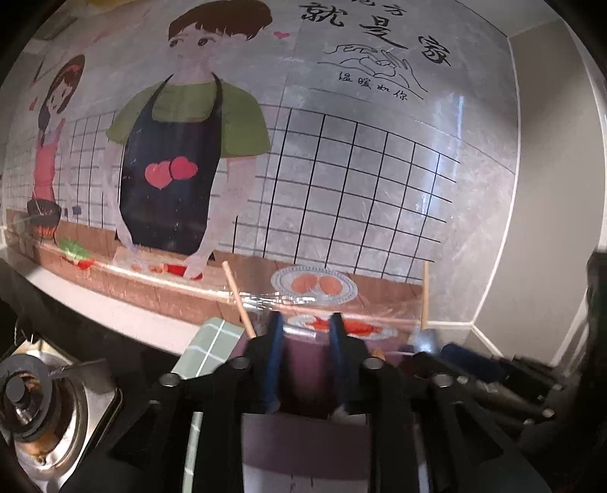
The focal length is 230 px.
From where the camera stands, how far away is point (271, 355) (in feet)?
0.284

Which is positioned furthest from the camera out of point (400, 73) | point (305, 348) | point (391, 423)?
point (400, 73)

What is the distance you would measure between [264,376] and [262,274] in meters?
0.232

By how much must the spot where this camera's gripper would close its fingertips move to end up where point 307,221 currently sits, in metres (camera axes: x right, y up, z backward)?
(0.004, 0.078, -0.153)

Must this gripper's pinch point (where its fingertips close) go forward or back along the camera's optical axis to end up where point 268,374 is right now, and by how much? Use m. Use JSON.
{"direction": "back", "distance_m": 0.053}

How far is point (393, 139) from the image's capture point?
0.252m

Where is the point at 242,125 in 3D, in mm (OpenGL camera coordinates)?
(-75, 159, -244)

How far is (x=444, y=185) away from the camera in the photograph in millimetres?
271

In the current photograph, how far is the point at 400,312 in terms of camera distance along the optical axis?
1.061 feet

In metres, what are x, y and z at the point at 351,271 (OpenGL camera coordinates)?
(0.063, -0.020, -0.306)

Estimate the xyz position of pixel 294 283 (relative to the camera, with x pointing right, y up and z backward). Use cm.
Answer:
(-1.3, -3.6, -30.8)

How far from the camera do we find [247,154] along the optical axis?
25.6cm

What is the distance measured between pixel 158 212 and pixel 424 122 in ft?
1.252

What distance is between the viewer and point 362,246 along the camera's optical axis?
0.295m

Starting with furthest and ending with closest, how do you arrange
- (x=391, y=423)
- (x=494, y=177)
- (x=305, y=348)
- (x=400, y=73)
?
(x=494, y=177), (x=400, y=73), (x=305, y=348), (x=391, y=423)

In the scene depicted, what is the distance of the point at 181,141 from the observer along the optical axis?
245 mm

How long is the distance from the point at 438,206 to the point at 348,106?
0.589 feet

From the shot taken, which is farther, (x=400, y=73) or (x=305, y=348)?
(x=400, y=73)

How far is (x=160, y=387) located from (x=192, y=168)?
0.268 meters

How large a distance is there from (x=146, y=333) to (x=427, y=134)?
0.470 metres

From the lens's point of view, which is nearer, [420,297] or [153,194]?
[153,194]

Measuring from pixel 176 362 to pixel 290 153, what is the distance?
11.18 inches

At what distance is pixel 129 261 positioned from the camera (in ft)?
0.959

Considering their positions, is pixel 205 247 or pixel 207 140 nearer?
pixel 207 140

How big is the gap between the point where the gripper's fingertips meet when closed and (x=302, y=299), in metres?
0.186

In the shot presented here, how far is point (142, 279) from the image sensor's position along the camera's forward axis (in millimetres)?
294

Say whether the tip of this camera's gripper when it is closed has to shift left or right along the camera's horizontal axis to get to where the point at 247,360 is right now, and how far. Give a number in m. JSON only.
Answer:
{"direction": "left", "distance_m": 0.021}
